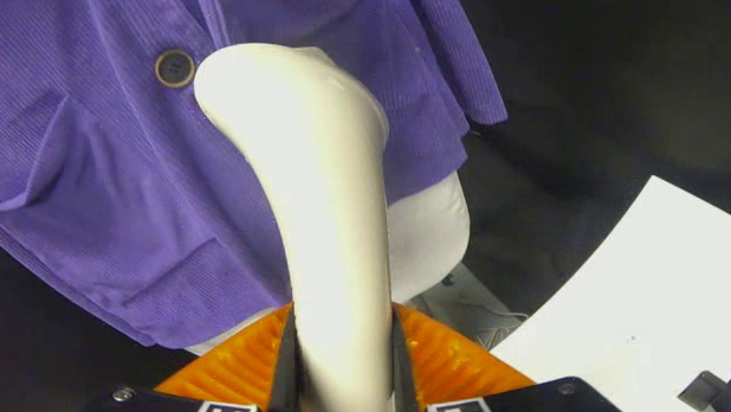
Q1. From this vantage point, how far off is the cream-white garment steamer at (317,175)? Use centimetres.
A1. 11.9 centimetres.

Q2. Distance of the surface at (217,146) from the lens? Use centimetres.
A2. 19.4 centimetres.

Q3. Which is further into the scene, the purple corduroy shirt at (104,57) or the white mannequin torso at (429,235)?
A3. The white mannequin torso.

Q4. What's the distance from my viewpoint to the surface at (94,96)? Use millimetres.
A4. 161 millimetres.

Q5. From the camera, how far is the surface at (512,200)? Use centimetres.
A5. 99.2 centimetres.

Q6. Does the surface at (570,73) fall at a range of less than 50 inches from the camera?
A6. Yes.

